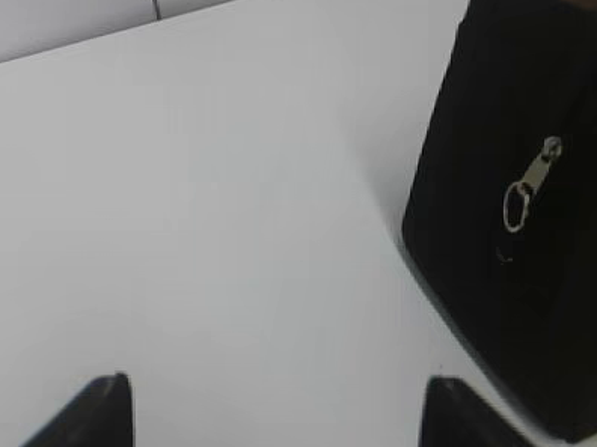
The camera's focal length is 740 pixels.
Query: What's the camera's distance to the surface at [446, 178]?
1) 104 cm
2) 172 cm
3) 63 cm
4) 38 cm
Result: 4
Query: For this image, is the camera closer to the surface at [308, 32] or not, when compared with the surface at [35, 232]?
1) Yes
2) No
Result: 2
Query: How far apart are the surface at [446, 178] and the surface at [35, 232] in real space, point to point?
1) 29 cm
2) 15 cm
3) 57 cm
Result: 1
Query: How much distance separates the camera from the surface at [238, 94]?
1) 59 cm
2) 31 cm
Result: 1
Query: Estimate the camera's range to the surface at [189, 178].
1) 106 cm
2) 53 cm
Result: 2
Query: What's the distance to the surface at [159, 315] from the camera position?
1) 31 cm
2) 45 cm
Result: 2
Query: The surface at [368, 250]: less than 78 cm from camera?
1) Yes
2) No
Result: 1
